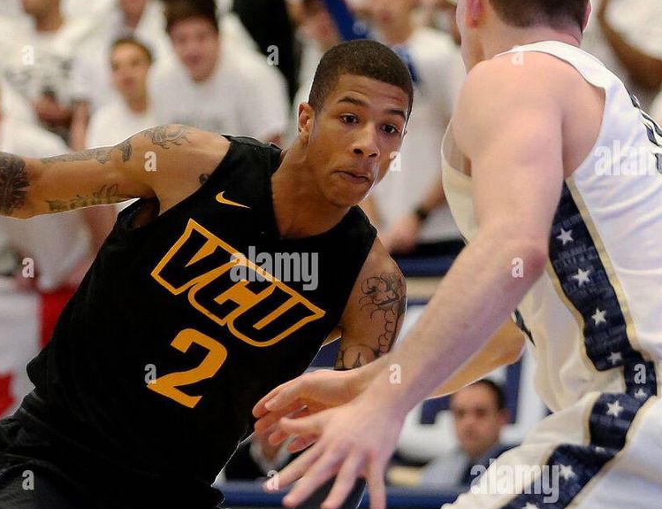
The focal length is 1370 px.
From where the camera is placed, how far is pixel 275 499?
17.1 ft

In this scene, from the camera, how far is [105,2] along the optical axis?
814 cm

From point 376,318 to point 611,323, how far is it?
3.62 feet

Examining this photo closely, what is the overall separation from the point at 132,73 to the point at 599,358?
4.95 metres

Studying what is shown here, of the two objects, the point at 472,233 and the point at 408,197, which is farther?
the point at 408,197

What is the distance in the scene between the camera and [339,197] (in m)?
3.70

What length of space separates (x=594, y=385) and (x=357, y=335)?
1.07 metres

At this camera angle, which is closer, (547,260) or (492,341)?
(547,260)

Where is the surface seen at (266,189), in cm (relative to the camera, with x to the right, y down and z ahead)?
(-18, -18, 387)

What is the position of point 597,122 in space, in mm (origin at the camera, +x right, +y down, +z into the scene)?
(543, -267, 2832)

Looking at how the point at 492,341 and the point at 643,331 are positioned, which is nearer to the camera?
the point at 643,331

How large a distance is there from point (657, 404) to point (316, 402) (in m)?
0.88

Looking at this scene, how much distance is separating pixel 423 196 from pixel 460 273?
4400 mm

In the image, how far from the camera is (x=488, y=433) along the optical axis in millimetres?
6353

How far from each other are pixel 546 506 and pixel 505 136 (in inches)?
28.7

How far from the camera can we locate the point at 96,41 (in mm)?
7948

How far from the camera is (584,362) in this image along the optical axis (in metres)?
2.90

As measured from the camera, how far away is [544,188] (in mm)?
2582

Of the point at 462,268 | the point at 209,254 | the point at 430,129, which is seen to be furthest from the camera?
the point at 430,129

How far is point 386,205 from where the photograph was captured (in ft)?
23.0

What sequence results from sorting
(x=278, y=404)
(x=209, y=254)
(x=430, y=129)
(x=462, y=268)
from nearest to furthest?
1. (x=462, y=268)
2. (x=278, y=404)
3. (x=209, y=254)
4. (x=430, y=129)

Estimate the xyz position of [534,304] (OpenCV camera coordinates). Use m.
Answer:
(0.44, 0.11, 3.00)

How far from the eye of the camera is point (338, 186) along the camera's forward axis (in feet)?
12.1
